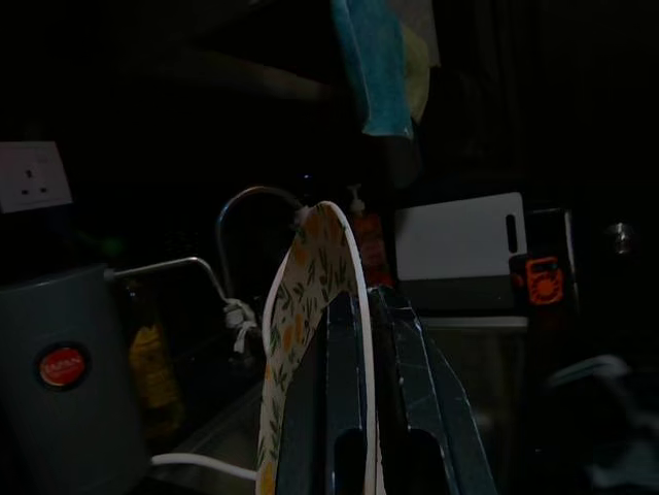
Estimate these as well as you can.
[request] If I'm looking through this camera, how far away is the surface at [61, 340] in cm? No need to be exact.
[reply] about 40 centimetres
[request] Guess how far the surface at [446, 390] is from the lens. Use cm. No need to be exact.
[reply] about 7 centimetres
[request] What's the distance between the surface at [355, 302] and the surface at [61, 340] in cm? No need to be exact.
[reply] about 42 centimetres
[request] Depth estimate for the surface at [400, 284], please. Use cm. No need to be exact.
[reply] about 107 centimetres
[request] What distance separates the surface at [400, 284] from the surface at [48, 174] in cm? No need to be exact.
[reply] about 79 centimetres
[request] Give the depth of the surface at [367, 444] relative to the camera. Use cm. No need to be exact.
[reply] about 7 centimetres
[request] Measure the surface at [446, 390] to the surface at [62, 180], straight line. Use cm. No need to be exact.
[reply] about 59 centimetres
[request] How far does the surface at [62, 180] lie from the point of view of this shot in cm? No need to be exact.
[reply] about 52 centimetres
